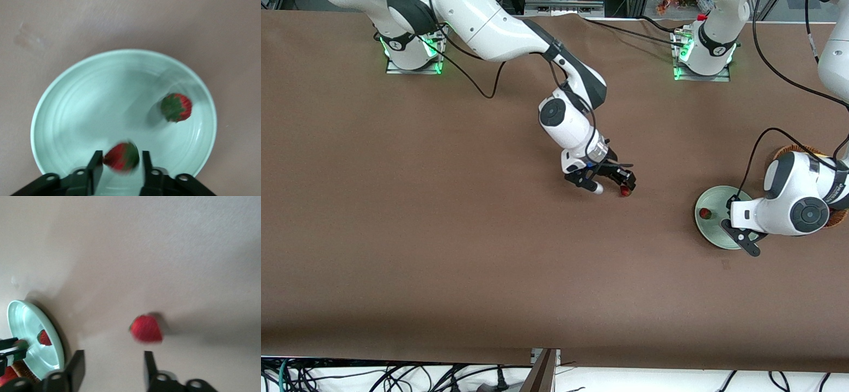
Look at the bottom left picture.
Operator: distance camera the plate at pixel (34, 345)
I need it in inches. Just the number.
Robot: 19
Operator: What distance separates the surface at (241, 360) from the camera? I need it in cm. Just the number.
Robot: 19
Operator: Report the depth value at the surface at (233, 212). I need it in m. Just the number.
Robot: 0.15
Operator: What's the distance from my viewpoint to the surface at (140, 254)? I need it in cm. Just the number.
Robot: 22
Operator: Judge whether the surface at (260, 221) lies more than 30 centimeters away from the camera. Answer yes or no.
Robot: No.
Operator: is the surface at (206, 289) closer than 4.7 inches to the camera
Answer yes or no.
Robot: No.
